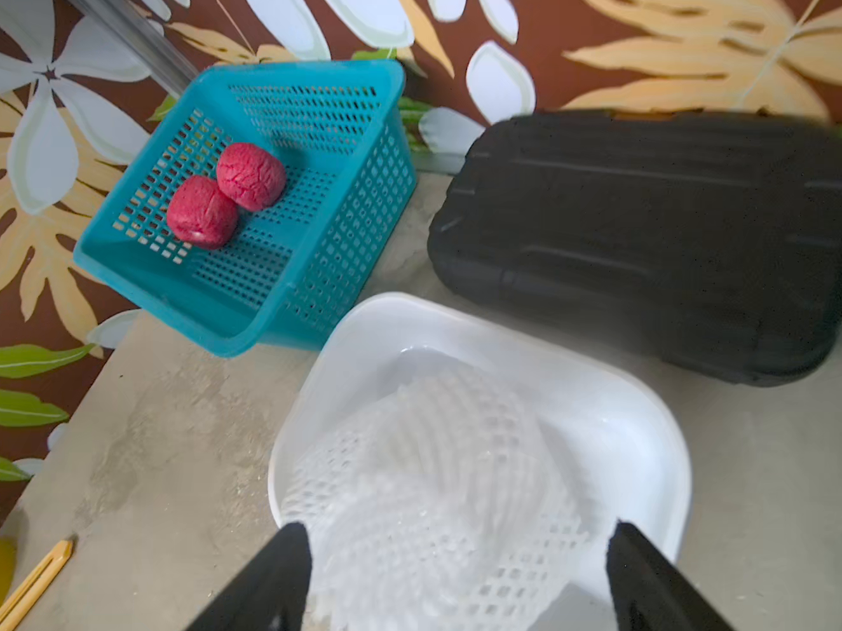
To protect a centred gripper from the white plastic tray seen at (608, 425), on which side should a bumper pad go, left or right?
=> right
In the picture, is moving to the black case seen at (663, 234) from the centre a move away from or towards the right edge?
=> towards
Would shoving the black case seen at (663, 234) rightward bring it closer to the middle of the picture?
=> no
